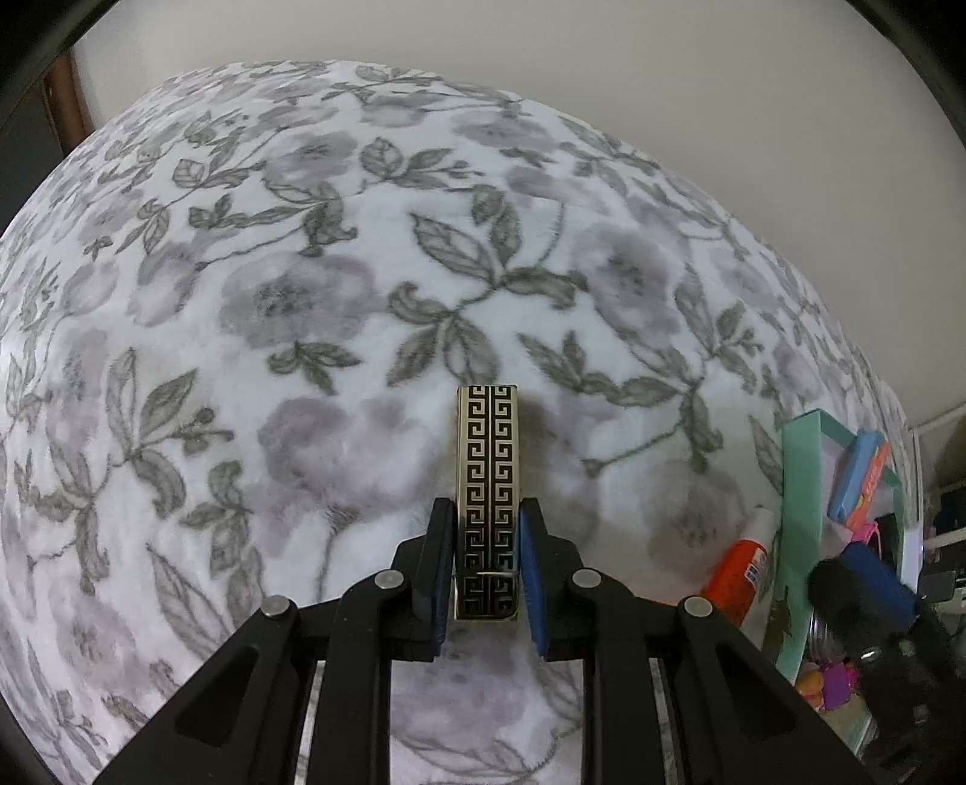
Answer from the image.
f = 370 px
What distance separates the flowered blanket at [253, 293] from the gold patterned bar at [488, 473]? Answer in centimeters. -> 12.8 cm
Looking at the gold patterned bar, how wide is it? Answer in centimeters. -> 2.0 cm
